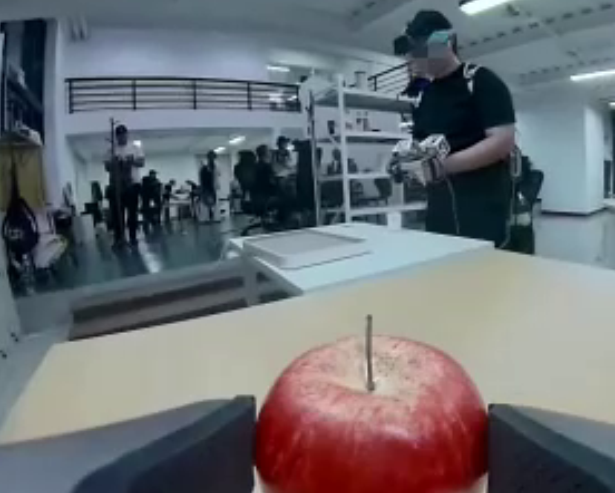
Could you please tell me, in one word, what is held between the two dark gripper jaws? Apple
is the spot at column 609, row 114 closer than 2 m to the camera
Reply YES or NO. NO.
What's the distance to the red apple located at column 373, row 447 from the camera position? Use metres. 0.068 m.
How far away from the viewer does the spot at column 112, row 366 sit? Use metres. 0.424 m.
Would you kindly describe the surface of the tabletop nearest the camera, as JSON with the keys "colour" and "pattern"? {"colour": "light tan", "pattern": "plain"}
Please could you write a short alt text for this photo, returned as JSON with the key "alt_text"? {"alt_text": "A gripper holds a red apple above a tan table, while a person in a dark t-shirt and headgear stands beyond it in a large indoor workspace with other people in the background."}
